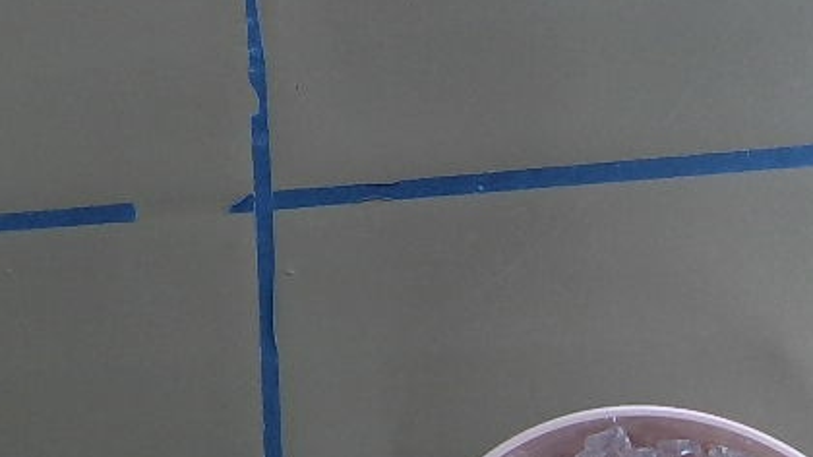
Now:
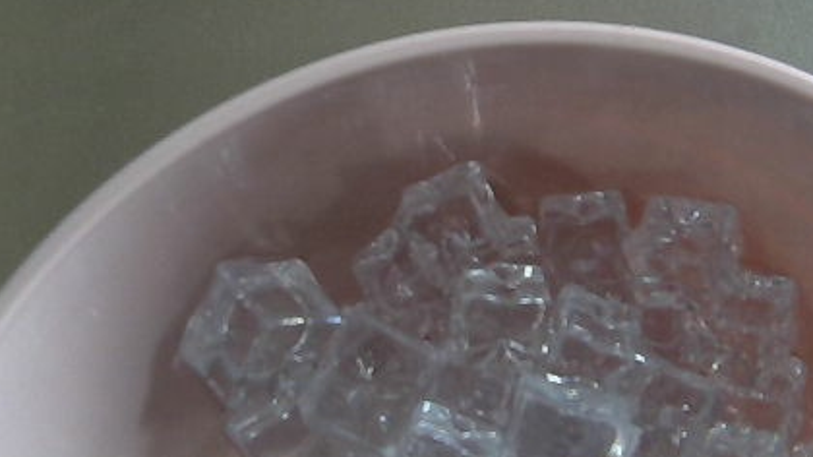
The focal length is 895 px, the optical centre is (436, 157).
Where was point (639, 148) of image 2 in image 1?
[696, 433]
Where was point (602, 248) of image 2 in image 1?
out of view
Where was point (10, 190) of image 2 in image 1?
[382, 418]
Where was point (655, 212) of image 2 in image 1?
[715, 452]
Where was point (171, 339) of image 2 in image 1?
out of view
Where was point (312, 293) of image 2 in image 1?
out of view
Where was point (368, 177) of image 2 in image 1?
[568, 439]
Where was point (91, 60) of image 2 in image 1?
[420, 350]
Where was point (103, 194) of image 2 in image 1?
out of view
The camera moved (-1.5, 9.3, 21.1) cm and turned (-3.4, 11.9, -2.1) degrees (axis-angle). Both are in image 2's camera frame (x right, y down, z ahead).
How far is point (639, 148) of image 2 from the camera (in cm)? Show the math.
Match in image 1: (696, 433)
Lens distortion: small
Without the rotation = (696, 433) rotated by (3.4, -11.9, 2.1) degrees = (492, 372)
Disparity in y = 372 - 148 = 224 px
Pixels from centre = 372 - 157 = 215 px
Depth = (focal length * move down - pixels from centre * move ahead) / disparity = (895 * 9.3 - 215 * 21.1) / 224 = (8323.5 - 4536.5) / 224 = 3787 / 224 = 16.9 cm
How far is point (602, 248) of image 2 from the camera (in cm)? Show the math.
Match in image 1: out of view, so can't triangulate
Depth by eye ≈ 19.4 cm
